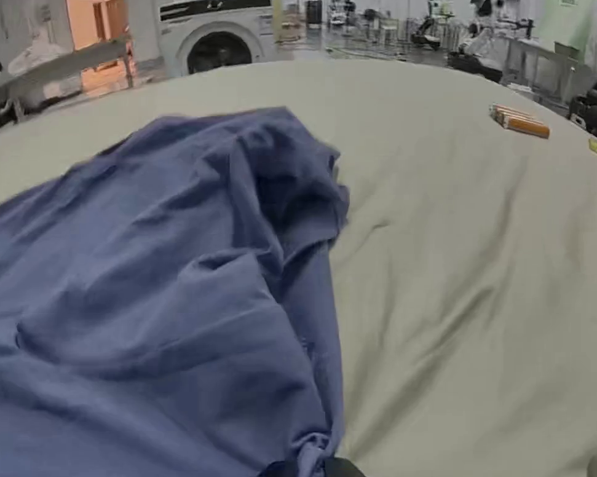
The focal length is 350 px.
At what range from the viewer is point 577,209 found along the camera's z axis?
25.5cm

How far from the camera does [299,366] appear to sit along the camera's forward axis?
17.3 centimetres

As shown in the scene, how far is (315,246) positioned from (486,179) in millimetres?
189

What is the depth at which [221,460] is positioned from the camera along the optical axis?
0.487 feet

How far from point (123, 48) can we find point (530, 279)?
2.143 m

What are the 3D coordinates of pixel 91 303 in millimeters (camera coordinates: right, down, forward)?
(-152, 40, 225)

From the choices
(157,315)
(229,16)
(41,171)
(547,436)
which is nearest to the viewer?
(547,436)

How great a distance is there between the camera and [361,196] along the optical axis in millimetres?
260

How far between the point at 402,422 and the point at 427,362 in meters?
0.032

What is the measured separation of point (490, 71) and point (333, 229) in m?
4.871

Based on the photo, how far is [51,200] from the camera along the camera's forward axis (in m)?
0.272

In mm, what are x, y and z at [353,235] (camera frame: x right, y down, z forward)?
(34, -2, 218)

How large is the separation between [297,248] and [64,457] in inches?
7.64

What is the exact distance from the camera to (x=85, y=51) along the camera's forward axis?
1505mm

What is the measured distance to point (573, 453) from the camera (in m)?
0.095

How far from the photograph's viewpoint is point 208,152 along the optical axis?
326 millimetres

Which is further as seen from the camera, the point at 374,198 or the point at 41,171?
the point at 41,171

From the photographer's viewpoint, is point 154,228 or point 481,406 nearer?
point 481,406

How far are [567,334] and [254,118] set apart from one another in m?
0.365

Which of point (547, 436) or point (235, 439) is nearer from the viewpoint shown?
point (547, 436)

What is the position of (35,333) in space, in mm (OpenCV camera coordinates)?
(-197, 59, 206)

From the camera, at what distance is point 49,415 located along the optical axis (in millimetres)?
165

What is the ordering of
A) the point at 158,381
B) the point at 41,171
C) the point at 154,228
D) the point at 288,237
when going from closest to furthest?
the point at 158,381
the point at 288,237
the point at 154,228
the point at 41,171
